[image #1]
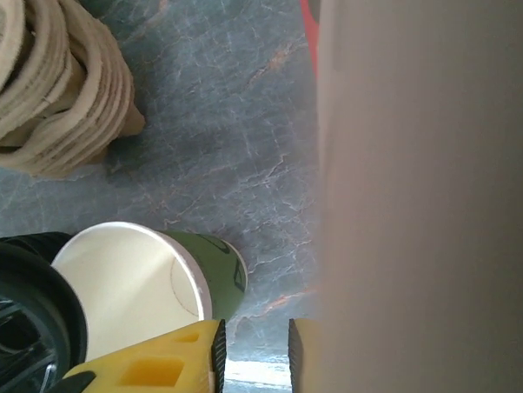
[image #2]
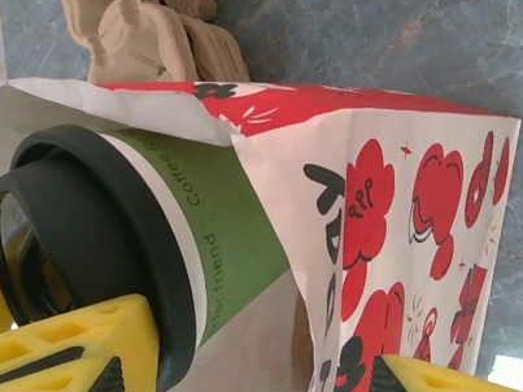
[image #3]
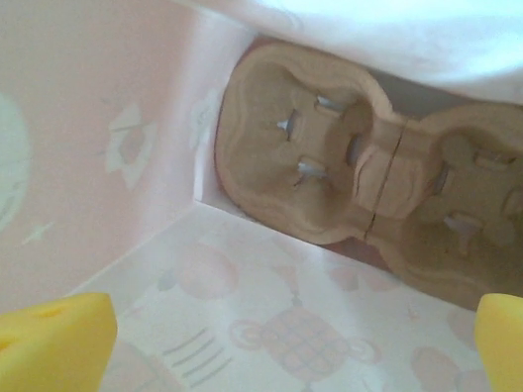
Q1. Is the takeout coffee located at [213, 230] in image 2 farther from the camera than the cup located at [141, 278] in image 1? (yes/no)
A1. No

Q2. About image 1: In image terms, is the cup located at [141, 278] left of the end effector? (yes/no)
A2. Yes

